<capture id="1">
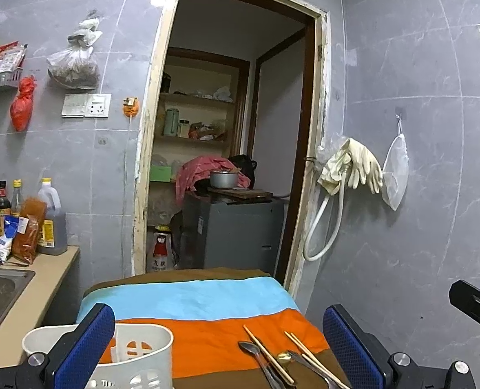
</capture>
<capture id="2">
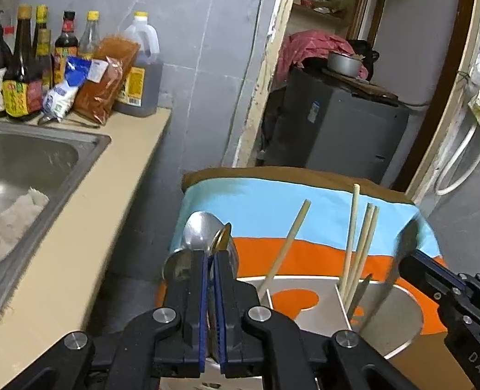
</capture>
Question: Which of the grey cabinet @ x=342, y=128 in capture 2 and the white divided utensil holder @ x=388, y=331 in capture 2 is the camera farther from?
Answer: The grey cabinet

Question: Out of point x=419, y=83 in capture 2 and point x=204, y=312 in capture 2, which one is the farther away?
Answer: Point x=419, y=83 in capture 2

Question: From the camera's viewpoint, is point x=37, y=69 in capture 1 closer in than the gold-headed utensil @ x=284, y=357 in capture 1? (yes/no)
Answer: No

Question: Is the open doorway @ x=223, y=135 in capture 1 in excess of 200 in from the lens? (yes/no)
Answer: No

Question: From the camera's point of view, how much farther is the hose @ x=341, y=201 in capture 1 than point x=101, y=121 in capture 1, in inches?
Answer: Around 8.9 in

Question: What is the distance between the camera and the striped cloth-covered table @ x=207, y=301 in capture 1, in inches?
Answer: Around 21.3 in

